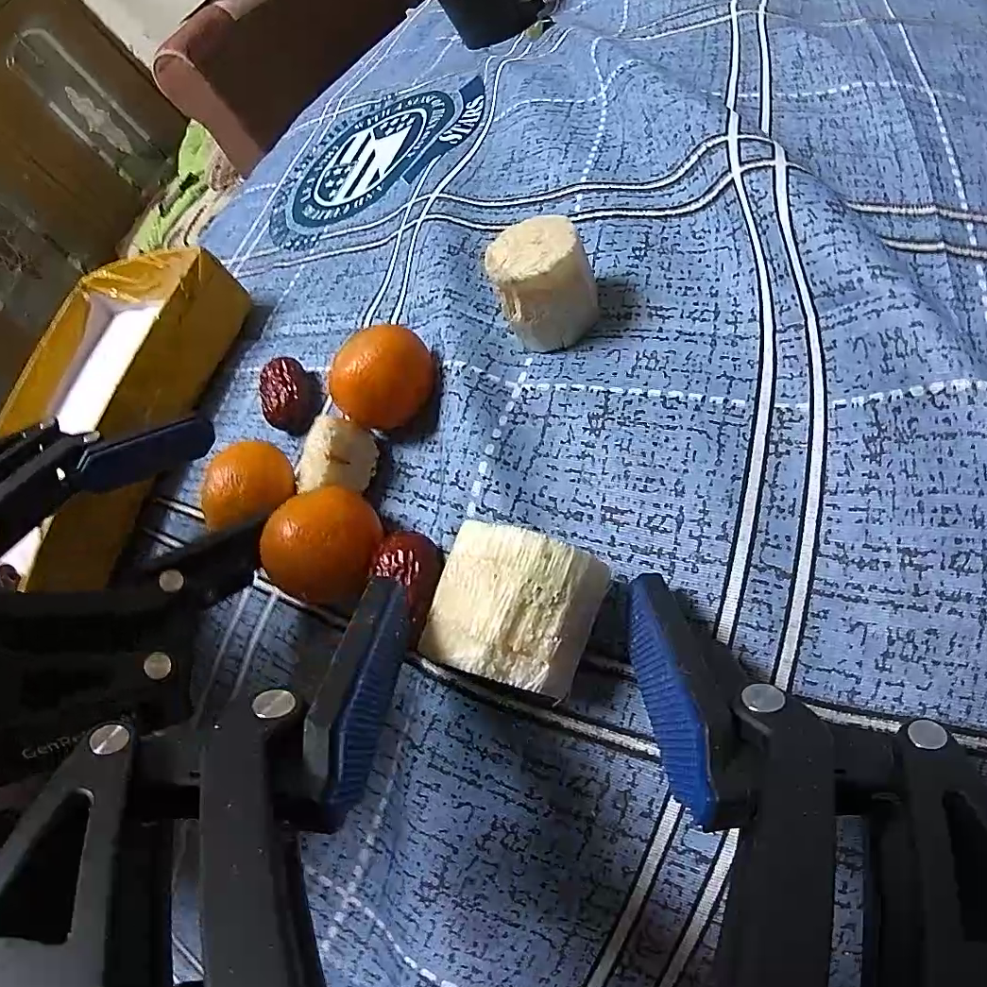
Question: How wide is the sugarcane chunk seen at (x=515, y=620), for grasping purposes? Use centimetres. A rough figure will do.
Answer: ~3 centimetres.

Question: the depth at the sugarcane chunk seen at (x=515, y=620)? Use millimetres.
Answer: ~105 millimetres.

